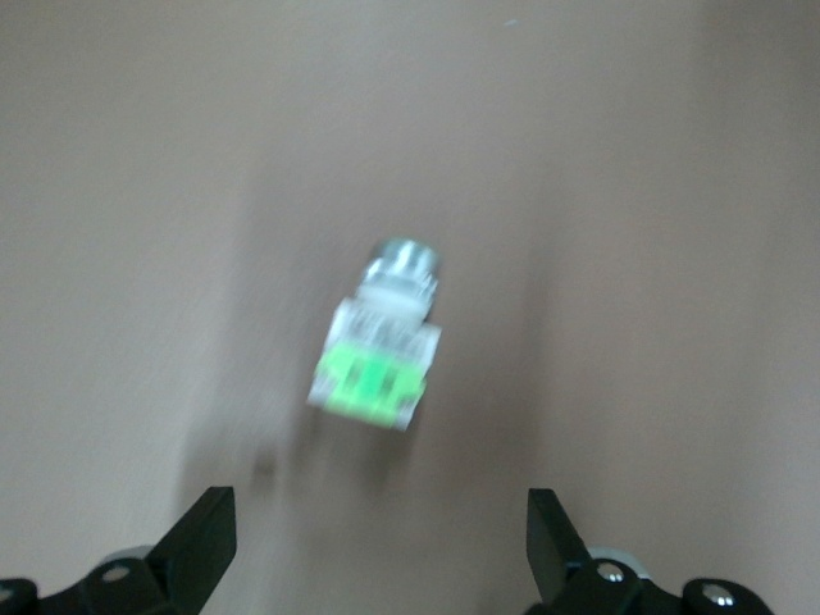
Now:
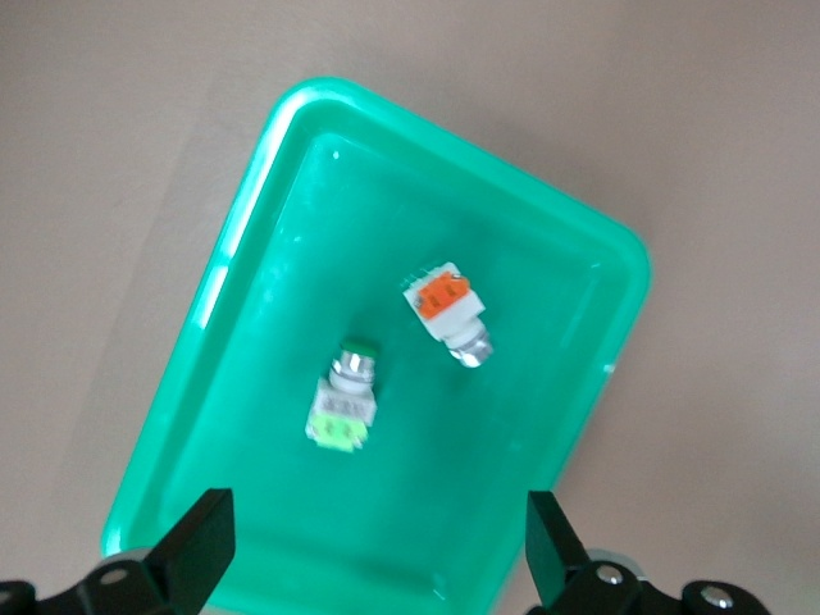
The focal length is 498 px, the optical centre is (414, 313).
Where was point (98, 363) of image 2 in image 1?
out of view
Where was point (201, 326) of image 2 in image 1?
out of view
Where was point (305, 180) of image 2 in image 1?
out of view
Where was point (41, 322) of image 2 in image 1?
out of view
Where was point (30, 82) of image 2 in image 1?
out of view
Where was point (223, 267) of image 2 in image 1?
out of view
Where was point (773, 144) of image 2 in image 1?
out of view
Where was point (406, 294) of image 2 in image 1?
out of view
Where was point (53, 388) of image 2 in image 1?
out of view
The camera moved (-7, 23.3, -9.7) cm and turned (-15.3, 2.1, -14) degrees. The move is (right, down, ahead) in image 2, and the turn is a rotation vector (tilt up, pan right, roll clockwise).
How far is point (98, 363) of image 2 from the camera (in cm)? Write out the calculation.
In image 1: out of view, so can't triangulate
Depth ≈ 30.0 cm
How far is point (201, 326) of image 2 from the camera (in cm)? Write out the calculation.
In image 1: out of view, so can't triangulate
Depth ≈ 28.4 cm
